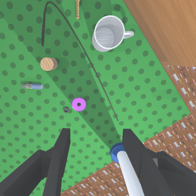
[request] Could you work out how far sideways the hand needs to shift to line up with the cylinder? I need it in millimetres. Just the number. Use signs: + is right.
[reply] -123
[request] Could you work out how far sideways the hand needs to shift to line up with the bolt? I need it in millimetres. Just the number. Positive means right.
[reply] -39
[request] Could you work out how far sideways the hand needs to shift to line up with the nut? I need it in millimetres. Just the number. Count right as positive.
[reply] -87
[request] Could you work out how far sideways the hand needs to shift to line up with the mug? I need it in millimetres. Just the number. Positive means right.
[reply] 61
